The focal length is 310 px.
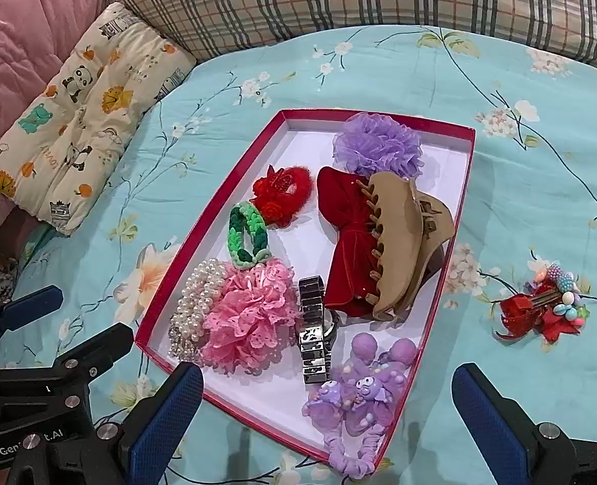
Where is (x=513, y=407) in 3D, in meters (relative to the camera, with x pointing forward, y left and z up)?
(0.067, -0.063, -0.047)

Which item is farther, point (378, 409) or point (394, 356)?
point (394, 356)

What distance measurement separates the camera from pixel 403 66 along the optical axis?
31.7 centimetres

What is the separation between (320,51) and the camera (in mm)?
384

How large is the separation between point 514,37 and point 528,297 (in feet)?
1.170

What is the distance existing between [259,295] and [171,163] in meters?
0.297

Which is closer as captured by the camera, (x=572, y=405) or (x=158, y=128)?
(x=572, y=405)

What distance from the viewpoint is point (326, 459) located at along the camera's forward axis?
144 millimetres

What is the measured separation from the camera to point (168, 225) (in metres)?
0.337

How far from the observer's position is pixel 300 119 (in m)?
0.338

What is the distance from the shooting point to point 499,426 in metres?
0.062

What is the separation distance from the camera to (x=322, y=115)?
32.1 centimetres

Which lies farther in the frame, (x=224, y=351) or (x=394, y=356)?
(x=224, y=351)

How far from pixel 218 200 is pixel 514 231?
266mm

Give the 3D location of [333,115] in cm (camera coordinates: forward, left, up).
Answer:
(31.4, -3.5, 13.5)

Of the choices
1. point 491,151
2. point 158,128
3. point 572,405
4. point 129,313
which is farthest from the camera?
point 158,128

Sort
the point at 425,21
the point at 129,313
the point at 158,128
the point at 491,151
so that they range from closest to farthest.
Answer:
the point at 491,151, the point at 129,313, the point at 425,21, the point at 158,128

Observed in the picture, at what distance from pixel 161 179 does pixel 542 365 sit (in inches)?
18.13

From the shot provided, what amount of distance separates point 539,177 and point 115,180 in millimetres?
590

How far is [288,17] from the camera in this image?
409 mm

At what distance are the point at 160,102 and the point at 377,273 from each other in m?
0.520

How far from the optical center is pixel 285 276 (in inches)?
8.39

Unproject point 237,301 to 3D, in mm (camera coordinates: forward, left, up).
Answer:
(206, 41, -39)
